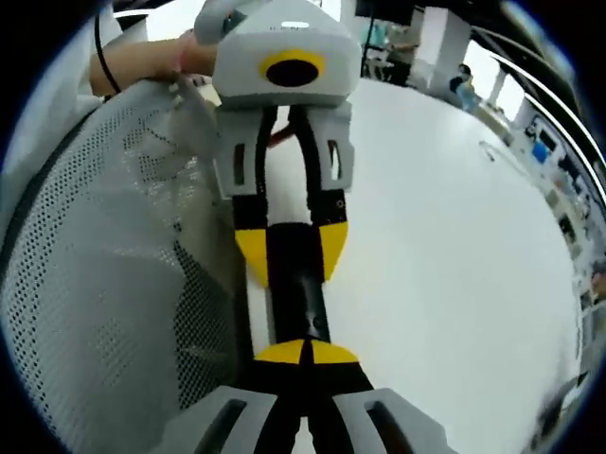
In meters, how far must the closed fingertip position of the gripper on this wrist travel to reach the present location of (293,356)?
0.045

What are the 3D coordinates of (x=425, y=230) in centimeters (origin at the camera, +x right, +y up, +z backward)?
(13.6, 1.5, -19.5)

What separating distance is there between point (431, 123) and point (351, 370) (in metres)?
0.564

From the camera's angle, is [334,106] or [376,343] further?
[376,343]

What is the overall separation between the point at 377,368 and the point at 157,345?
16.4 centimetres

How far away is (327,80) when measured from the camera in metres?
0.073

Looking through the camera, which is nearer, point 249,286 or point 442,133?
point 249,286

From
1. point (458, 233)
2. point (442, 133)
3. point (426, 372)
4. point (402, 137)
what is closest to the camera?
point (426, 372)

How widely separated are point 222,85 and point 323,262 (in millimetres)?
125

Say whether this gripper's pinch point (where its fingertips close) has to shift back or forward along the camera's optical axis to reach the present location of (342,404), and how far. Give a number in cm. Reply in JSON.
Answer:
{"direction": "back", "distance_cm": 8.2}

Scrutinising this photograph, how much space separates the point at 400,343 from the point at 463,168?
354 millimetres

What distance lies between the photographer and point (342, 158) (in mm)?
118

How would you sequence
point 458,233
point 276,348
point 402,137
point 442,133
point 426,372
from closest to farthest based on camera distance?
1. point 276,348
2. point 426,372
3. point 458,233
4. point 402,137
5. point 442,133

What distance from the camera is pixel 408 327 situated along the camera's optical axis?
14.4cm

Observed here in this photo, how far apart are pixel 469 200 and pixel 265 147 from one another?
0.305m

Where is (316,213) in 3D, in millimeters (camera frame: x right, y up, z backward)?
(8, 19, -127)

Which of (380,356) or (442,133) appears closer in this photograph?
(380,356)

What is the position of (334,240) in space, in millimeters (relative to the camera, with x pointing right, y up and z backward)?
(20, 2, -133)

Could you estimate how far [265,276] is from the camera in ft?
0.447

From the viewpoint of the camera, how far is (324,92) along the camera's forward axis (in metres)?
0.081

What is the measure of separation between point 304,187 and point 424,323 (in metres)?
0.181

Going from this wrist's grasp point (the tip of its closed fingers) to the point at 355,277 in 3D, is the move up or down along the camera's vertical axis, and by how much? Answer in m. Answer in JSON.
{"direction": "up", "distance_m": 0.027}

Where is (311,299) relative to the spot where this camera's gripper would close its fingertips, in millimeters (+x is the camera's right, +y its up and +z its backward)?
(-6, 18, -5)

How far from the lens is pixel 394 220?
197mm

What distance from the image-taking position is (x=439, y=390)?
11.3 cm

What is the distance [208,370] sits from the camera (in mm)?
124

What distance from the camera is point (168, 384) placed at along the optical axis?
8.8 centimetres
